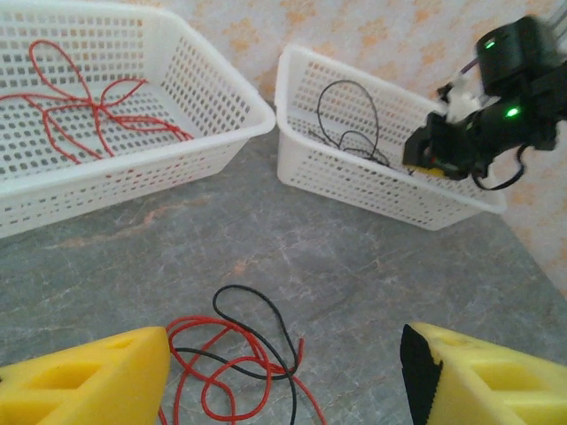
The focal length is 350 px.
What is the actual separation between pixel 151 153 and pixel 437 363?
279 millimetres

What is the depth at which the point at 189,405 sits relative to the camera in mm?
282

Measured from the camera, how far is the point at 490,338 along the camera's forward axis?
45.5 cm

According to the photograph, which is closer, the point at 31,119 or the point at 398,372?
the point at 398,372

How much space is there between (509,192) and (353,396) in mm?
610

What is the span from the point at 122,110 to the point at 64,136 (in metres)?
0.090

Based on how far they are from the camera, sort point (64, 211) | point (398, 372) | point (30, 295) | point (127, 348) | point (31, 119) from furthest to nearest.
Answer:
point (31, 119)
point (398, 372)
point (64, 211)
point (30, 295)
point (127, 348)

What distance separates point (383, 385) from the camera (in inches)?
14.05

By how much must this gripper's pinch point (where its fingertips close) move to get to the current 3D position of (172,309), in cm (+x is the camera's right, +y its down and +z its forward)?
(-10.2, 5.6, 23.4)

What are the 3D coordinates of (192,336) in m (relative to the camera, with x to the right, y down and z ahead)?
(-0.079, 0.113, 0.319)

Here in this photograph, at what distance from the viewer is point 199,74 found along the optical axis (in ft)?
1.522

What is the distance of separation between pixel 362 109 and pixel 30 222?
52.9 cm

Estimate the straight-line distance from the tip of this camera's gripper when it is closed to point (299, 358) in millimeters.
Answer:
270

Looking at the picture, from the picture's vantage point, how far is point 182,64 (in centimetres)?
48.1

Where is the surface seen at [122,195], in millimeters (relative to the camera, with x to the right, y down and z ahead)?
(-160, -19, 355)

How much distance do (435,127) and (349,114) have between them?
210mm

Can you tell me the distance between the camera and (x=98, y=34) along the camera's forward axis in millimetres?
438

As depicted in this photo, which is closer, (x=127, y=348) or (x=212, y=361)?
(x=127, y=348)

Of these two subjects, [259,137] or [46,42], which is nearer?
[46,42]

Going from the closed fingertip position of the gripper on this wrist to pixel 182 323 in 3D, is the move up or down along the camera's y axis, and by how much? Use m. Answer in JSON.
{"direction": "down", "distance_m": 0.068}

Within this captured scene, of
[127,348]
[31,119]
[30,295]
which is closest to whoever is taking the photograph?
[127,348]

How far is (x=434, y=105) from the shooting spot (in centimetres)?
62.5

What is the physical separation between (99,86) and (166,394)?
0.402 meters

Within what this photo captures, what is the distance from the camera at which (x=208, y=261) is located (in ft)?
1.228

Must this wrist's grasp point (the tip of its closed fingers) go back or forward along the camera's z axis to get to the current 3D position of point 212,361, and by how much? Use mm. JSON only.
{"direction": "forward", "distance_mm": 218}

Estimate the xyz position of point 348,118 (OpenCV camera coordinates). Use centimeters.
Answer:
(12.7, -17.4, 63.8)

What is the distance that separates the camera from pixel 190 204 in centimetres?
41.4
